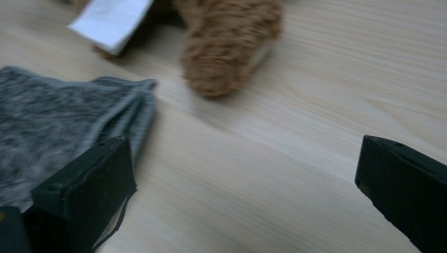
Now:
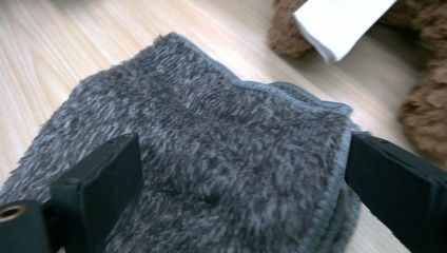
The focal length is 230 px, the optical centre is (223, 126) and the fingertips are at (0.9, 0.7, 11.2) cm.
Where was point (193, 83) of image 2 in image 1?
[22, 98]
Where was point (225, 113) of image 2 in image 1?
[42, 110]
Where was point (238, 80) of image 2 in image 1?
[62, 85]
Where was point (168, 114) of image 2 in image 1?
out of view
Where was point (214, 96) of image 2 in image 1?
[37, 101]
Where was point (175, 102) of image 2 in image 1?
[5, 115]
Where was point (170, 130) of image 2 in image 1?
out of view
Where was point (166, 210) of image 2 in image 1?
out of view
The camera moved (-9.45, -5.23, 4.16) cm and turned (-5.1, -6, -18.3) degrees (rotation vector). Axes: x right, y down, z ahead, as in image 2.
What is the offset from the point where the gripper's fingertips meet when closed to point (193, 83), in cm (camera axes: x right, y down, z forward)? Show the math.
In image 1: (22, 98)
Lens distortion: small
Corrected for the turn = (22, 98) rotated by (5.1, 6, 18.3) degrees = (77, 25)
Shift in x = 77 - 193 = -116 px
Pixels from centre = 77 - 223 = -146 px
Depth = (focal length · move right - pixels from centre · move ahead) / shift = (230 · (-9.45) - (-146) · 4.16) / (-116) = (-2173.5 - (-607.36)) / (-116) = -1566.14 / (-116) = 13.5 cm
Right of the camera = (x - centre x) · depth / focal length = (193 - 223) · 13.5 / 230 = -1.8 cm
Down from the camera = (y - centre y) · depth / focal length = (83 - 126) · 13.5 / 230 = -2.5 cm
Offset = (right, down, depth) - fingertips = (-1.8, -2.5, 13.5) - (0.9, 0.7, 11.2) = (-2.7, -3.2, 2.3) cm
Would closing now pinch that exact spot? no
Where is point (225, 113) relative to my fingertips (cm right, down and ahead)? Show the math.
In image 1: (42, 110)
Lens distortion: small
Corrected for the turn = (42, 110) rotated by (5.1, 6, 18.3) degrees = (91, 42)
Shift in x = 91 - 225 = -134 px
Pixels from centre = 91 - 223 = -132 px
Depth = (focal length · move right - pixels from centre · move ahead) / shift = (230 · (-9.45) - (-132) · 4.16) / (-134) = (-2173.5 - (-549.12)) / (-134) = -1624.38 / (-134) = 12.1 cm
Right of the camera = (x - centre x) · depth / focal length = (225 - 223) · 12.1 / 230 = 0.1 cm
Down from the camera = (y - centre y) · depth / focal length = (113 - 126) · 12.1 / 230 = -0.7 cm
Offset = (right, down, depth) - fingertips = (0.1, -0.7, 12.1) - (0.9, 0.7, 11.2) = (-0.8, -1.4, 0.9) cm
Would closing now pinch that exact spot? maybe
